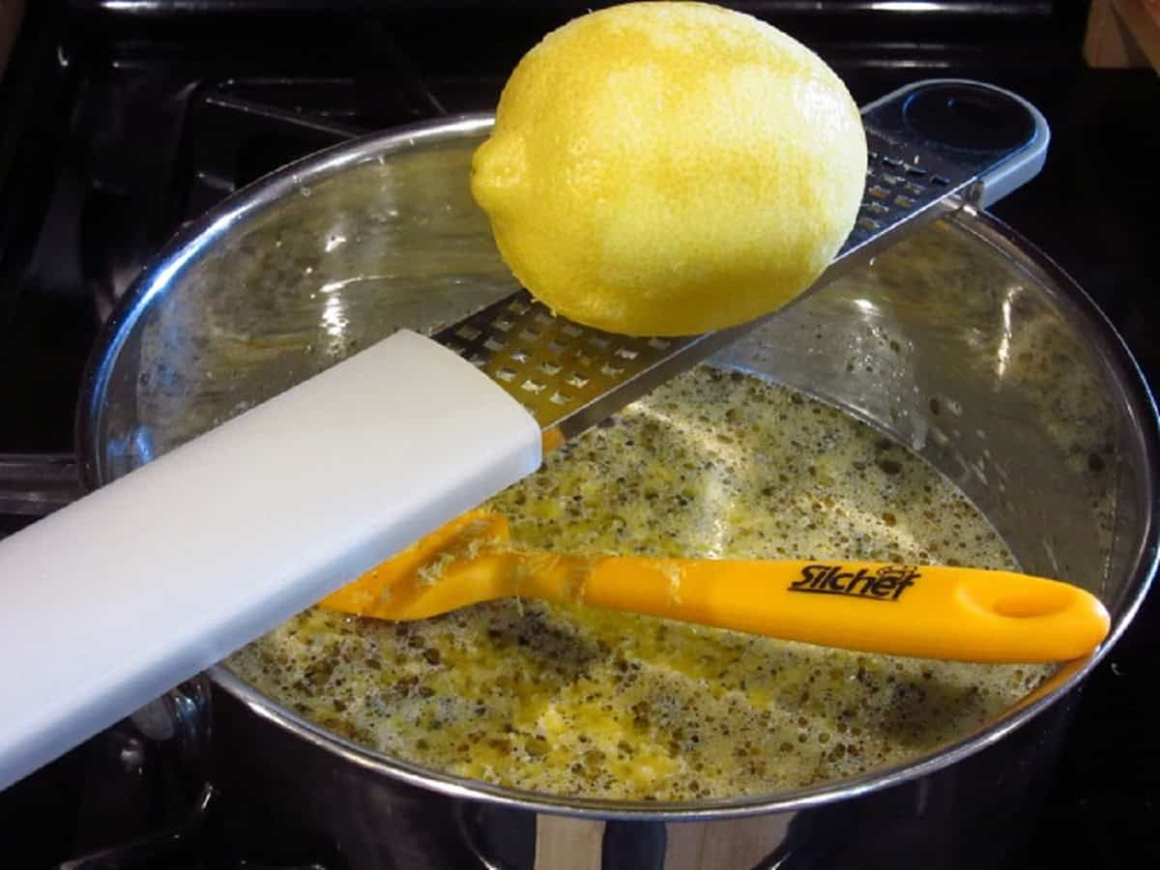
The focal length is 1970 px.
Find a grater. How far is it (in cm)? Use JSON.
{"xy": [897, 199], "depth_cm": 48.1}
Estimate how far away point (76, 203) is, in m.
0.605
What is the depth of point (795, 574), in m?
0.453
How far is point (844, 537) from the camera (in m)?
0.559
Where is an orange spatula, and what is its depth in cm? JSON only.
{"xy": [744, 598], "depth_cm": 45.7}
